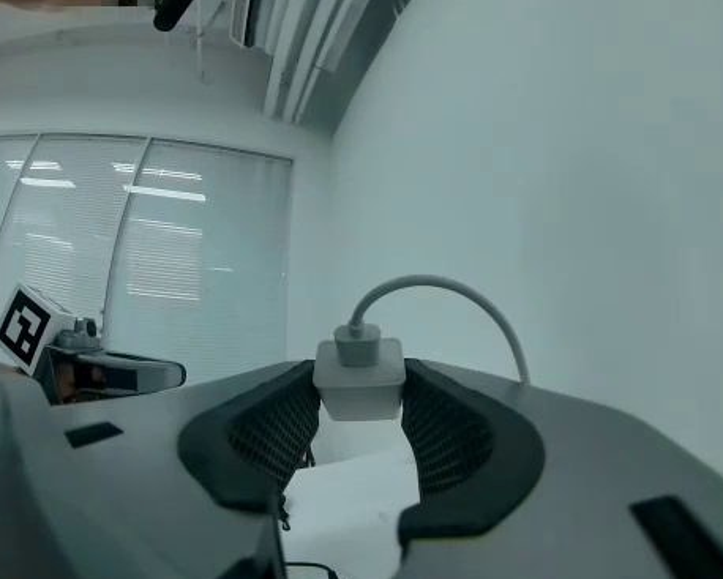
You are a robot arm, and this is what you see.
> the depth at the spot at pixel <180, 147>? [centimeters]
roughly 129.6 centimeters
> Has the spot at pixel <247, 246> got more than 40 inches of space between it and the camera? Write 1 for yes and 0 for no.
1
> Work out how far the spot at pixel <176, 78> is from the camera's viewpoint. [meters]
roughly 1.254 meters
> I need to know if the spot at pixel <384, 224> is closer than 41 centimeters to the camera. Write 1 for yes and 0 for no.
0
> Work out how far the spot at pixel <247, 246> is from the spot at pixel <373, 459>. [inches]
roughly 52.5 inches
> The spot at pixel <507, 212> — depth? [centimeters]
roughly 43.6 centimeters
